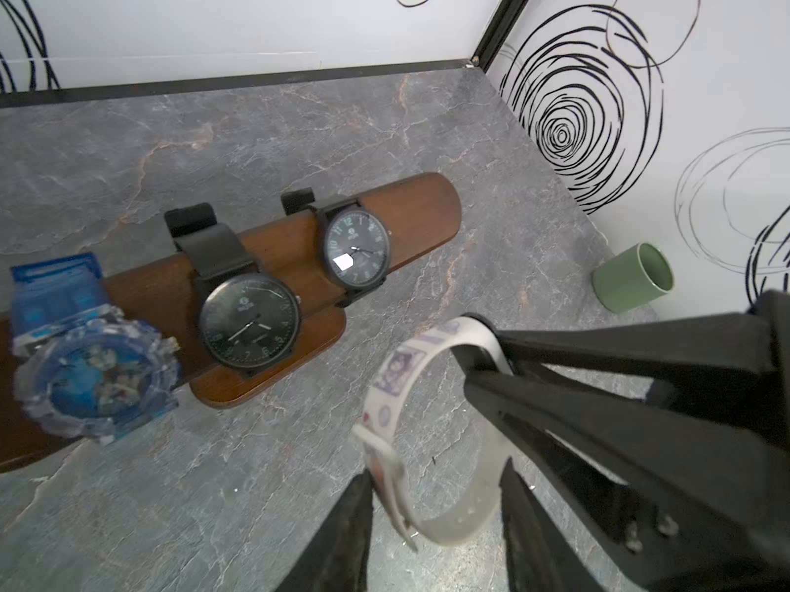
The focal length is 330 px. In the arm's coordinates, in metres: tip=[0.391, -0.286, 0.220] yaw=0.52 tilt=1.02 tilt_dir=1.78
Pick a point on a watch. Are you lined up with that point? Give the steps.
Watch: pixel (98, 371)
Spot straight below the gripper: (315, 484)
Gap right in the image ≈ -0.100 m
Gap up in the image ≈ 0.032 m
Image right, in the arm's axes = (cos(yaw), sin(yaw)) = (cos(0.52), sin(0.52)) = (0.868, 0.497)
Image up, in the arm's axes = (-sin(yaw), cos(yaw)) = (-0.497, 0.868)
Move = gap right × image right + gap up × image up = -0.100 × (0.868, 0.497) + 0.032 × (-0.497, 0.868) = (-0.103, -0.022) m
New position = tip + move = (0.391, -0.286) + (-0.103, -0.022) = (0.288, -0.308) m
Length of the move = √((-0.103)² + (-0.022)²) = 0.105 m
Lined up (within 0.02 m)? 0.105 ≥ 0.02, so no
